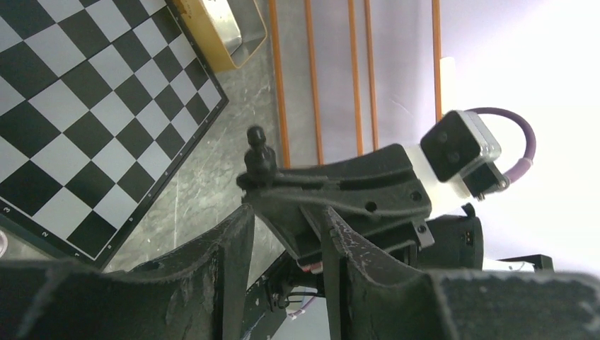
Query: 9 centimeters forward along the gripper axis — would that still leave it short of the board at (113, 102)?
a) Yes
b) No
Result: a)
Query: how much to nudge the hand left or right for the board
a) 17 centimeters right
b) 17 centimeters left
Result: b)
